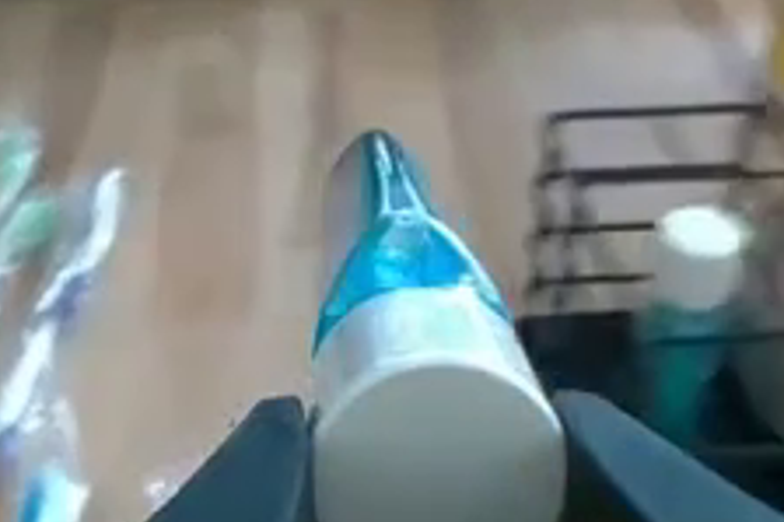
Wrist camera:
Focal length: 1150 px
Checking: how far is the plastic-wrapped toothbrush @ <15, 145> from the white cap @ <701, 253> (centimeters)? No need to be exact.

About 35 centimeters

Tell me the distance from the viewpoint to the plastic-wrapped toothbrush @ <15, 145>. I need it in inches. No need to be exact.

About 22 inches

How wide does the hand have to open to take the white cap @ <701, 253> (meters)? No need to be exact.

About 0.02 meters

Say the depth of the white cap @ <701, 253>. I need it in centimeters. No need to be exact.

About 31 centimeters

